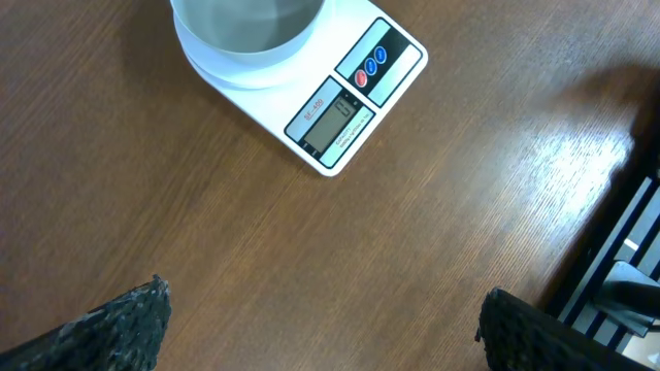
If you want to line up with the scale at (345, 98), is it a left or a right move?
Options: left | right
right
Please estimate how far the scale at (345, 98) lies ahead of the gripper tips along its pointing axis.
Options: 451 millimetres | 856 millimetres | 238 millimetres | 1623 millimetres
238 millimetres
